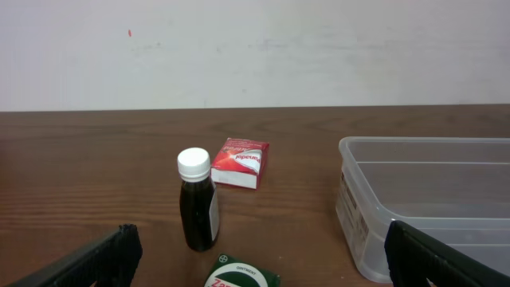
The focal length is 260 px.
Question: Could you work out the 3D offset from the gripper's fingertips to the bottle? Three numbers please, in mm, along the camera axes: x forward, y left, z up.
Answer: (154, 55, -17)

